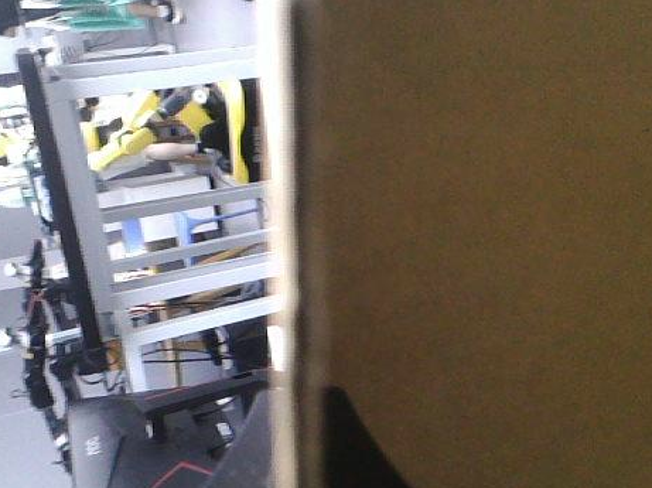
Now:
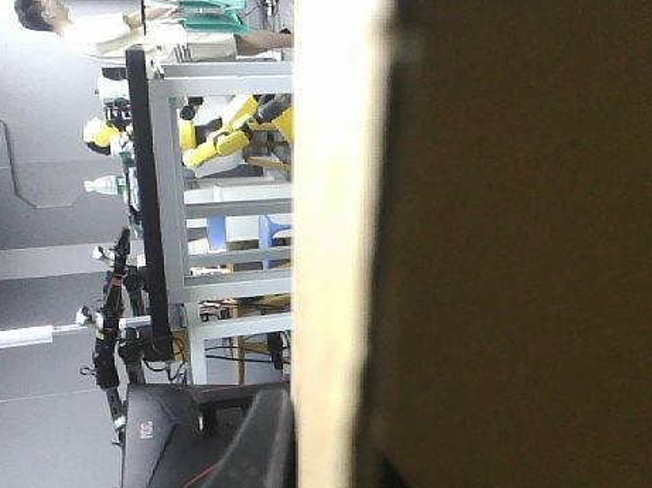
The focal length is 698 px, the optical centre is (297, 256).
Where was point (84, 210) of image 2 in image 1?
out of view
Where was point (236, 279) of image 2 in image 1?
[164, 280]
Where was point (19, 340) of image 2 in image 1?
out of view
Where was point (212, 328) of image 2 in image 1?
[145, 333]
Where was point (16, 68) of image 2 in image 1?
out of view
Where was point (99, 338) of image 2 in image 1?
[27, 358]
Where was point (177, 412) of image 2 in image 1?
[123, 423]
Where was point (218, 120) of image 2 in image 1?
[119, 120]
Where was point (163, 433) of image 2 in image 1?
[111, 447]
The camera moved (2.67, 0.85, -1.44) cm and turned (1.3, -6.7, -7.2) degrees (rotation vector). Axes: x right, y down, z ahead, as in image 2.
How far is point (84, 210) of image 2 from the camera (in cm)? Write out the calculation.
Match in image 1: out of view, so can't triangulate
Estimated depth ≈ 525.7 cm
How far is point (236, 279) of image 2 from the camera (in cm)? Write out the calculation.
Match in image 1: (164, 280)
Lens distortion: small
With the camera's turn undone = (164, 280) rotated by (-1.3, 6.7, 7.2) degrees = (244, 284)
Parallax in x = 244 − 236 = 8 px, too small to triangulate
Estimated depth ≈ 217.6 cm
